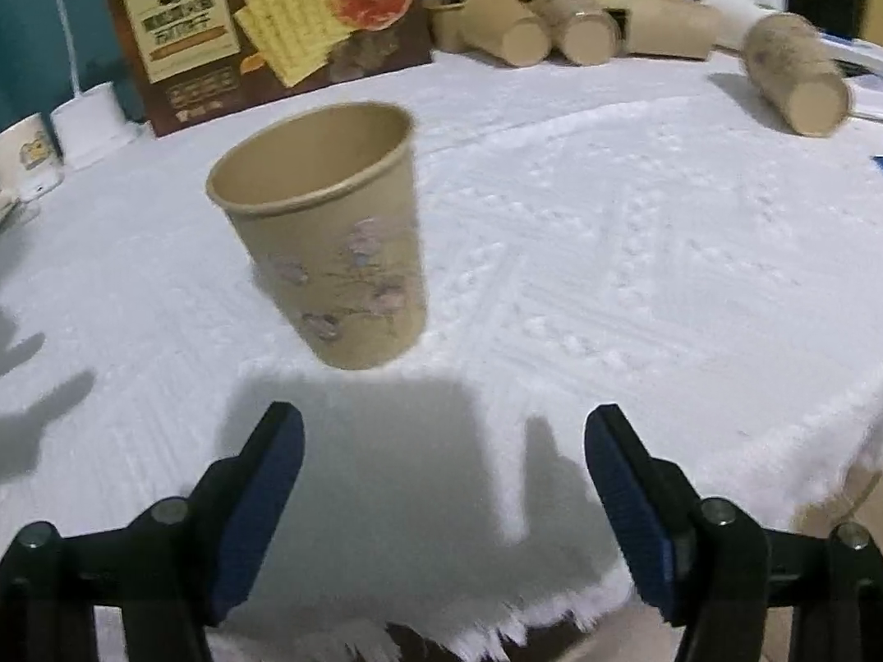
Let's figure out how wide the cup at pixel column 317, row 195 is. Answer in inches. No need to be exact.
The width of the cup at pixel column 317, row 195 is 2 in.

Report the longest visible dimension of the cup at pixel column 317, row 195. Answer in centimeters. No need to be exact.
The length of the cup at pixel column 317, row 195 is about 10 cm.

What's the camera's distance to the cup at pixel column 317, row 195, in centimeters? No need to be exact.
The estimated depth of the cup at pixel column 317, row 195 from the camera is 14 cm.

